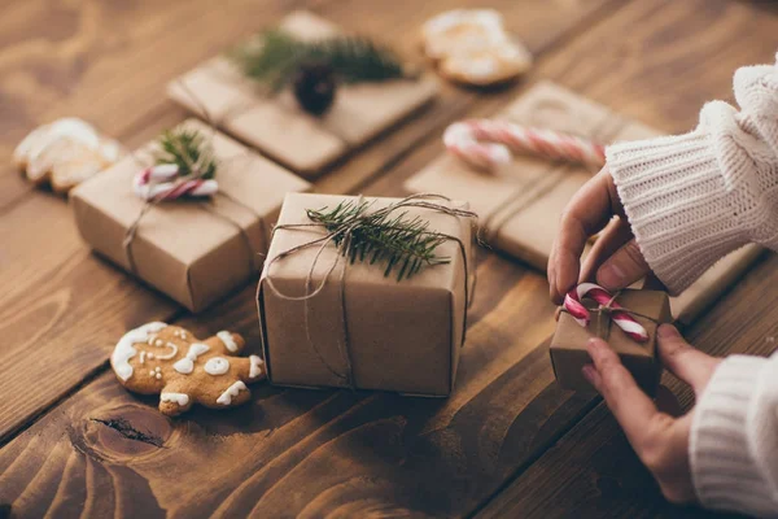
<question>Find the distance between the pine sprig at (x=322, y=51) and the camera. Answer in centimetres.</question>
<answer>109.3cm</answer>
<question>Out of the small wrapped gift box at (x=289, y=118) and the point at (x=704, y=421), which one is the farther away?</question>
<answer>The small wrapped gift box at (x=289, y=118)</answer>
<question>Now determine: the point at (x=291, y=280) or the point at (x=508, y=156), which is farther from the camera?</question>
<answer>The point at (x=508, y=156)</answer>
